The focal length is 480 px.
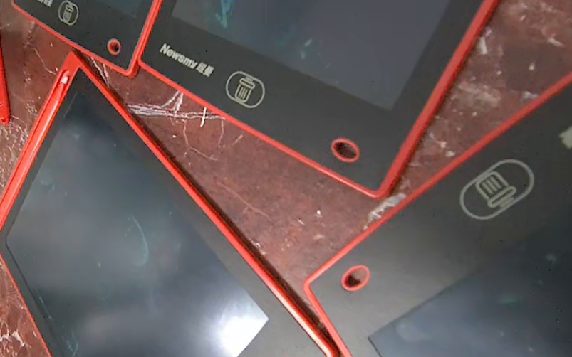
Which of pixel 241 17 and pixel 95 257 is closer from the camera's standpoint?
pixel 241 17

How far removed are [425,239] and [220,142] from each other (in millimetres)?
96

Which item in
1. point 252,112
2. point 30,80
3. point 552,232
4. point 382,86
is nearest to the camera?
point 552,232

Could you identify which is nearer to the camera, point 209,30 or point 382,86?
point 382,86

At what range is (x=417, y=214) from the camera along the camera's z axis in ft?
0.603

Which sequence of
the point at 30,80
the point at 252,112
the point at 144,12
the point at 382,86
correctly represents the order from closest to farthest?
the point at 382,86 → the point at 252,112 → the point at 144,12 → the point at 30,80

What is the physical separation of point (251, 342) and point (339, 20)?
0.419 feet

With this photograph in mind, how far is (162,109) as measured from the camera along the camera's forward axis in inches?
9.64

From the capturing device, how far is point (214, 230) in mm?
222

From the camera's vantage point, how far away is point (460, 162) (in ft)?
0.589

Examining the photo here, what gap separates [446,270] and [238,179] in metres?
0.089

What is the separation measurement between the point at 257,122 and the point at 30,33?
7.93 inches

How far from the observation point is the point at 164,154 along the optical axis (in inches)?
9.37

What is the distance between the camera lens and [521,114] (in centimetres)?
17.4

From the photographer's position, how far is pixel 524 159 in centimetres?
17.2

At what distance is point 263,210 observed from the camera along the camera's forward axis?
21.4 centimetres

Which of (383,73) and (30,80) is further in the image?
(30,80)

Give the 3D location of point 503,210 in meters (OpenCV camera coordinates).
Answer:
(0.064, 0.010, 0.173)

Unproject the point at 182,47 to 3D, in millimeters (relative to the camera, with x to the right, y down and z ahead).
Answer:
(-52, -61, 236)

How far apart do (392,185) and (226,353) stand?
0.317ft

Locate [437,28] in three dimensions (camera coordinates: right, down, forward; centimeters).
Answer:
(4.8, -4.8, 18.6)

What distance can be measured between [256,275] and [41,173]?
167mm

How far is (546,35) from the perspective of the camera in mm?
177
